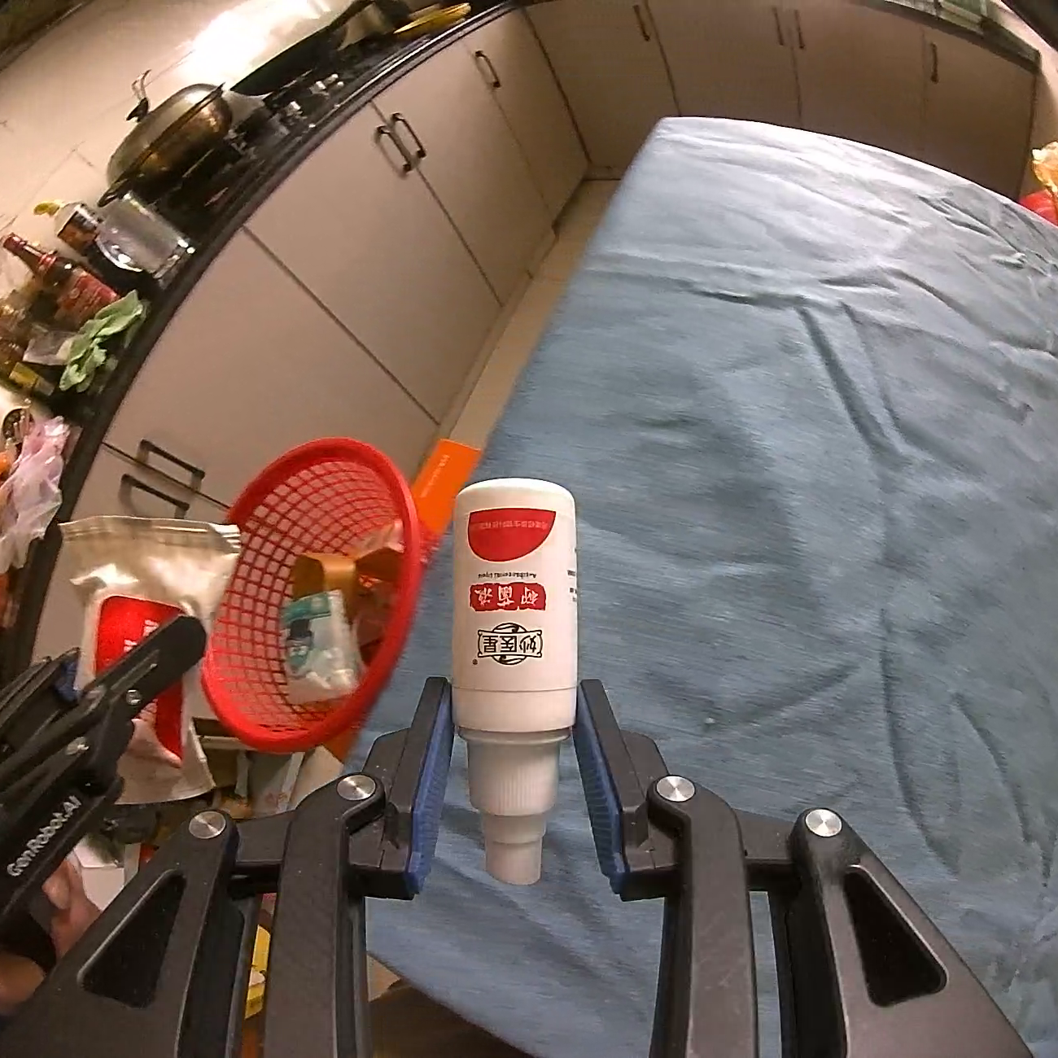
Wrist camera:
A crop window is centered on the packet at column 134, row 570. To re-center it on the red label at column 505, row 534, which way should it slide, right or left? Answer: right
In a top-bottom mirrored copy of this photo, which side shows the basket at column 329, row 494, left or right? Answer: left
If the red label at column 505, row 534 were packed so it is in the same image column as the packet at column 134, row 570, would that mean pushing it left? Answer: yes
